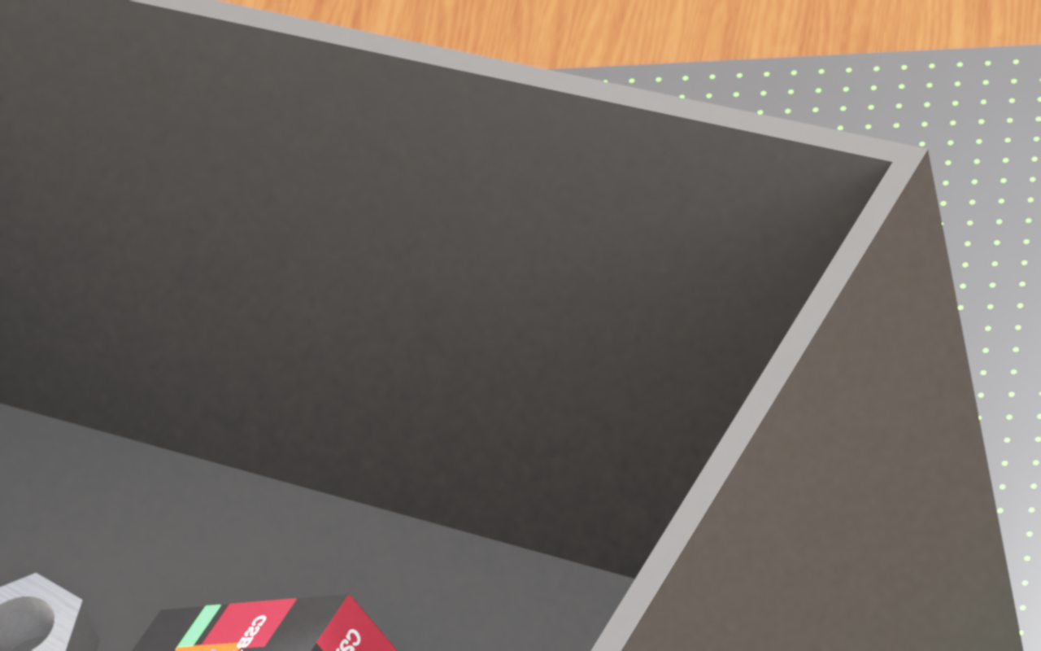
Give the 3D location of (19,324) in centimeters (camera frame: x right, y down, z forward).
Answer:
(-16.7, 0.0, 130.2)

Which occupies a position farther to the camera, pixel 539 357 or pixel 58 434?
pixel 58 434

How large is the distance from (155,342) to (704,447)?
0.681 feet

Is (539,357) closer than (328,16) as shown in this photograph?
Yes

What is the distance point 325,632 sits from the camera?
1143mm

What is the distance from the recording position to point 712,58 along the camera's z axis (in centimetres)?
238.7

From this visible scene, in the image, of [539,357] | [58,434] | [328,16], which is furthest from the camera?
[328,16]

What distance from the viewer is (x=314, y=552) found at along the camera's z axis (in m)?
1.267

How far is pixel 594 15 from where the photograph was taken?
2.438 meters

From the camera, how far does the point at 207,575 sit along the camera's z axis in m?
1.270

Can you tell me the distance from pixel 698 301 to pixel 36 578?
270 mm

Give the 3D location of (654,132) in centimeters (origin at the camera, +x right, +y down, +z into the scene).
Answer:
(3.6, -5.3, 106.1)

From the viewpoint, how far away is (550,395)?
117.8 centimetres

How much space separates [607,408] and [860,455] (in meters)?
0.156

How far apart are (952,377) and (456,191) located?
15.7 centimetres

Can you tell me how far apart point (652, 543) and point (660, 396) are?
0.076 metres

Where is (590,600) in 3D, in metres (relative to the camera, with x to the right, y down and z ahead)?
(0.022, 0.087, 1.228)

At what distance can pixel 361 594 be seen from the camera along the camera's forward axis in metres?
1.250

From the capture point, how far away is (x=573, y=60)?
7.916 ft

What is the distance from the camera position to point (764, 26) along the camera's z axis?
7.865ft

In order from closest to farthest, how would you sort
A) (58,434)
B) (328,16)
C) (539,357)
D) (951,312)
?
1. (951,312)
2. (539,357)
3. (58,434)
4. (328,16)

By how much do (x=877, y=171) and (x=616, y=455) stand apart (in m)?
0.188
